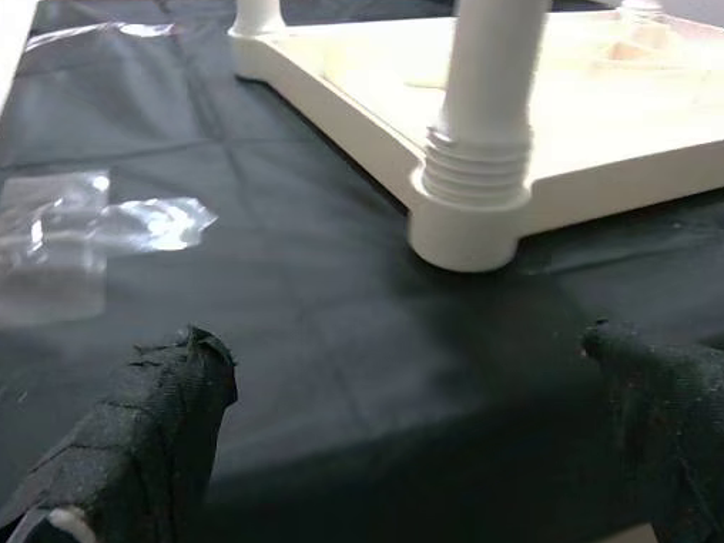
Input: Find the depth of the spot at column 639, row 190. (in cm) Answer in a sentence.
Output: The spot at column 639, row 190 has a depth from the camera of 33.5 centimeters.
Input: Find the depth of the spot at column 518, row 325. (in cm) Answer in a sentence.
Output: The spot at column 518, row 325 has a depth from the camera of 25.4 centimeters.
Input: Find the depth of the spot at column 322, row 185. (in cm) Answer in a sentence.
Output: The spot at column 322, row 185 has a depth from the camera of 35.4 centimeters.
